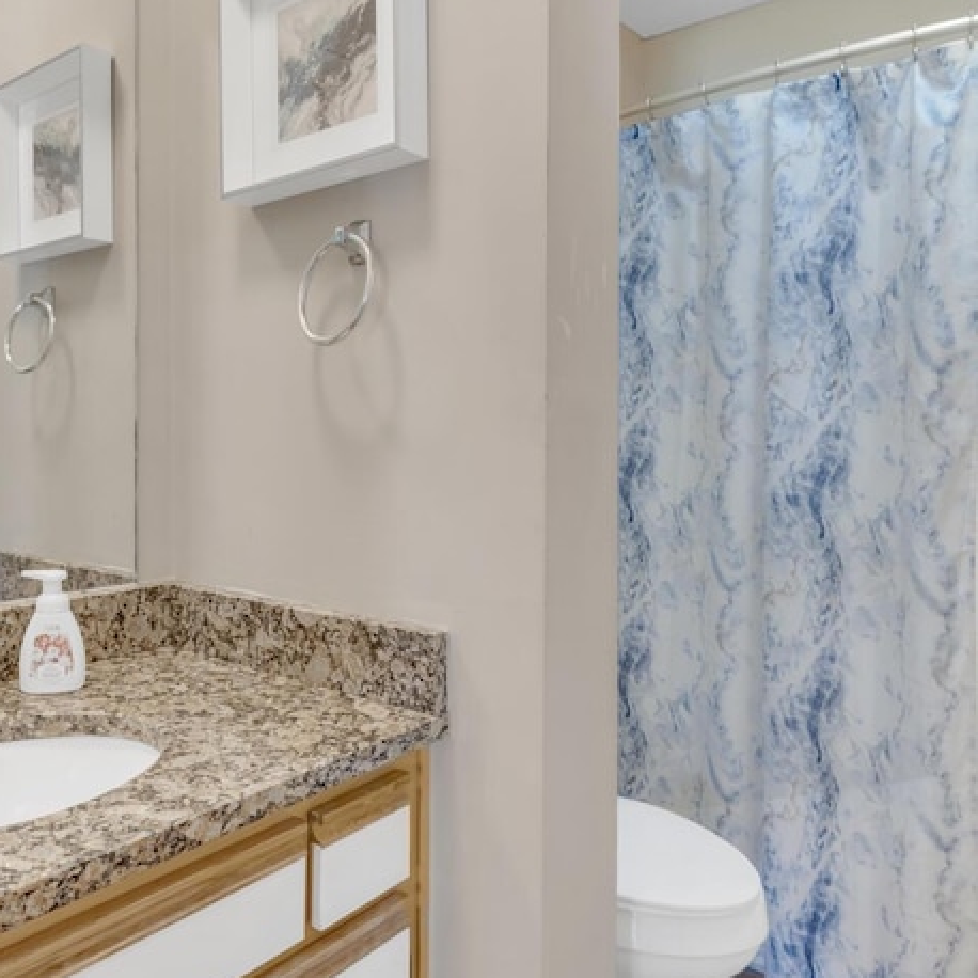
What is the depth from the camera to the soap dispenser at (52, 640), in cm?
127.7
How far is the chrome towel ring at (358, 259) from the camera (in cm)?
124.6
